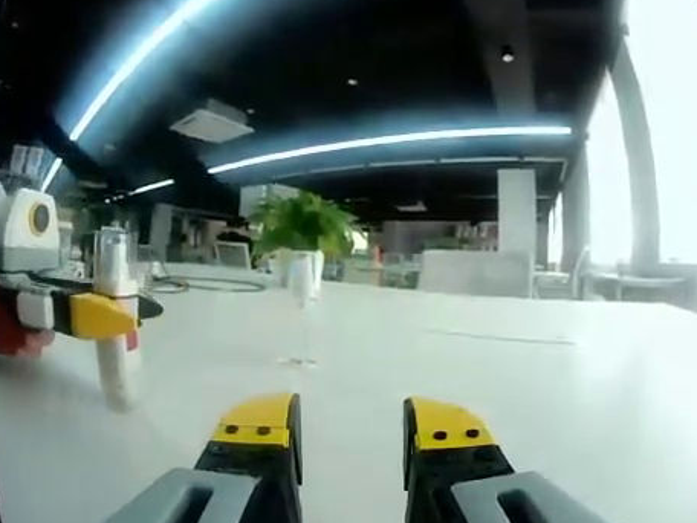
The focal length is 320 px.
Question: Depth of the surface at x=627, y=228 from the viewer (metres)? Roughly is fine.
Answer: 2.0 m or so.

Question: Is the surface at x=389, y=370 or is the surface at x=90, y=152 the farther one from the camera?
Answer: The surface at x=90, y=152 is deeper.

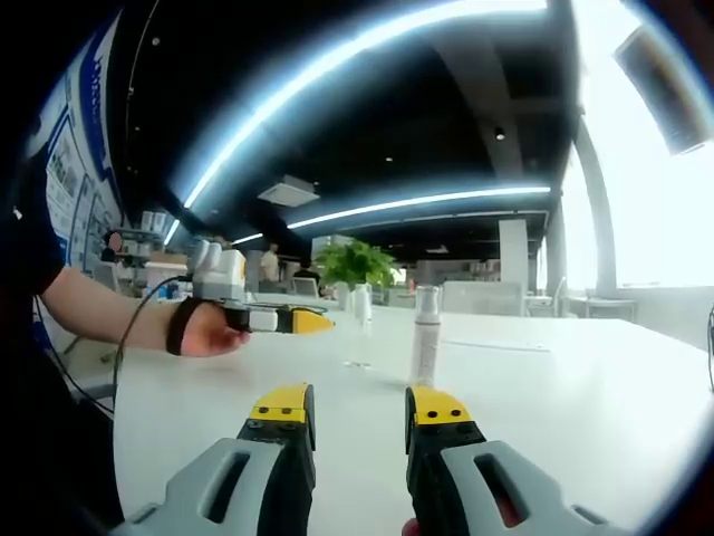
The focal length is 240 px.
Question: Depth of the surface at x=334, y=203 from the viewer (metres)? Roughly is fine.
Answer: 4.4 m or so.

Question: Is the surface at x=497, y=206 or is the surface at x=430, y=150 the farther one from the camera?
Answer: The surface at x=497, y=206 is deeper.

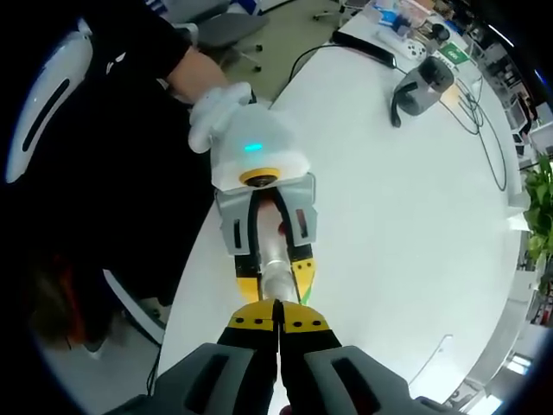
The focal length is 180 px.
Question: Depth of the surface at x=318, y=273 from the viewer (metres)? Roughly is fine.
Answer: 0.2 m or so.

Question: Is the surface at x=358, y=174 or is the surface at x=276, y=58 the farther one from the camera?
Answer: The surface at x=276, y=58 is deeper.

